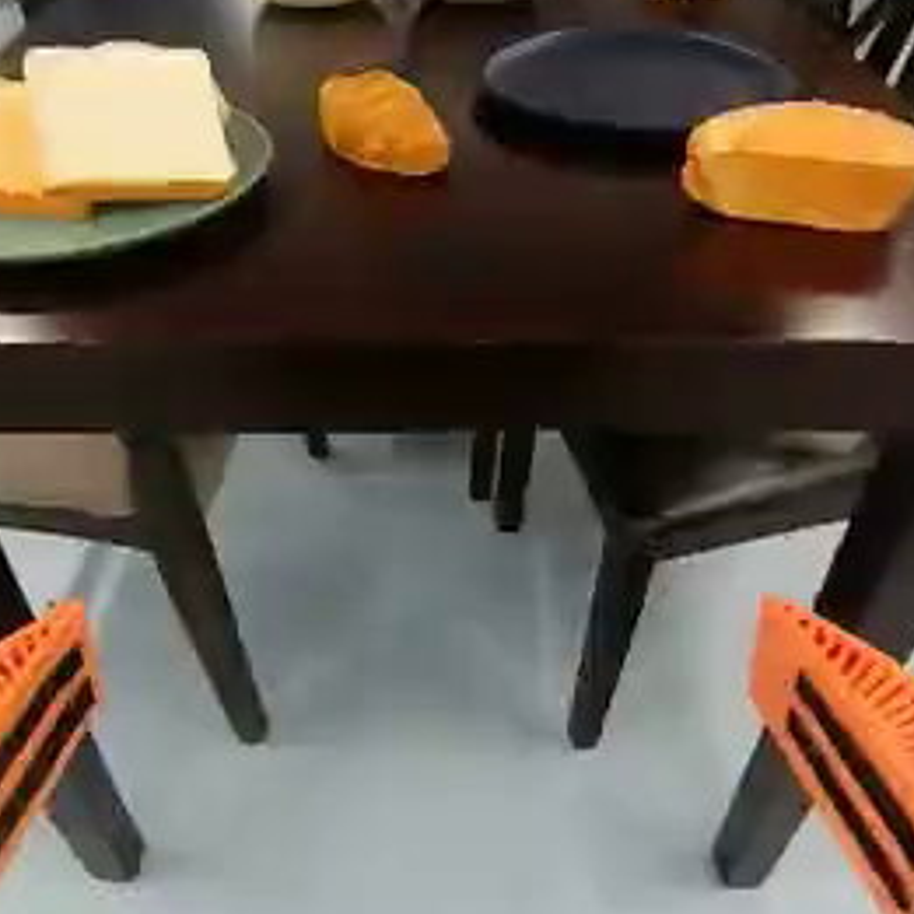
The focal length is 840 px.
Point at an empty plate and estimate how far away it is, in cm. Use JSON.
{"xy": [621, 85], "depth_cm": 68.7}
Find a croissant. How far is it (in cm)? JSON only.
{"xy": [390, 124], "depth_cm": 55.5}
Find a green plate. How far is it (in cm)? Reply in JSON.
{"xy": [176, 225], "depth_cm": 47.6}
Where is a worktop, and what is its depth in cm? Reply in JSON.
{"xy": [464, 285], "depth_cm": 45.9}
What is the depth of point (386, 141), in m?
0.556
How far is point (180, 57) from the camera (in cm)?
53.7
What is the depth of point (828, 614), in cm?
65.4
